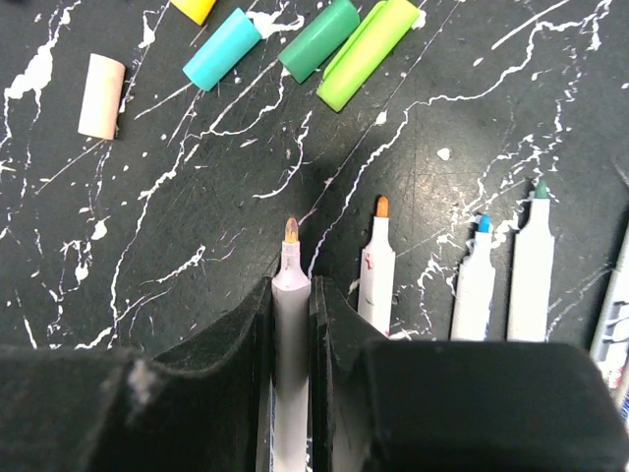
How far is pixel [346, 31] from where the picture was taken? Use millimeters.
Depth: 134 millimeters.
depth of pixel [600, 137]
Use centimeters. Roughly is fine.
It's 14 centimeters away.
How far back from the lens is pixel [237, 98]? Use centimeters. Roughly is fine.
Its depth is about 15 centimeters.
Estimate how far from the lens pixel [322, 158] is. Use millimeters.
Close to 149 millimeters.
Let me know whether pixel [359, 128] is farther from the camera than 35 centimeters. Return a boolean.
False
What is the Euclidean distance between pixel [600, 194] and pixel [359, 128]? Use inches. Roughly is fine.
Close to 4 inches.
